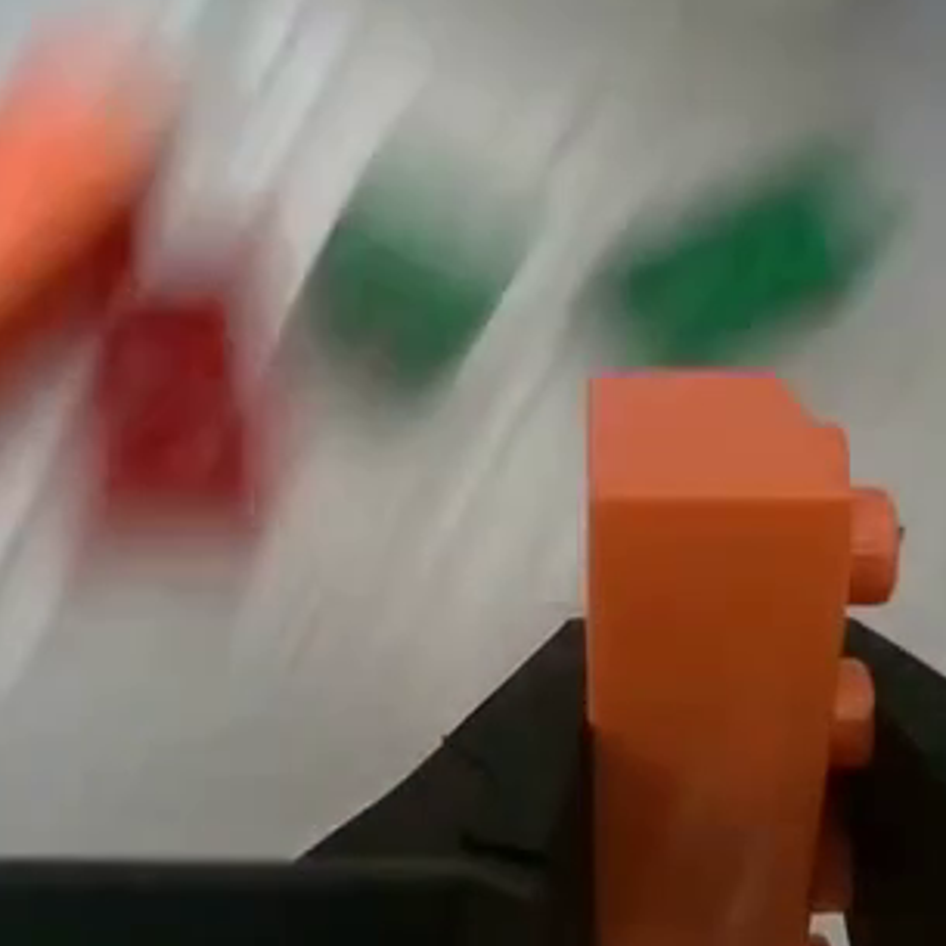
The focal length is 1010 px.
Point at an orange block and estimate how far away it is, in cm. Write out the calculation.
Location: (773, 500)
Endpoints: (587, 710), (832, 710)
Size in the image = 832 - 587 = 245 px
Physical size: about 1.9 cm
Distance = focal length * physical size / size in the image = 1010 * 1.9 / 245 = 7.8 cm
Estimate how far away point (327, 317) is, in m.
0.203
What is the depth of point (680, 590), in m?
0.074
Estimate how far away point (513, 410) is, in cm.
21.5
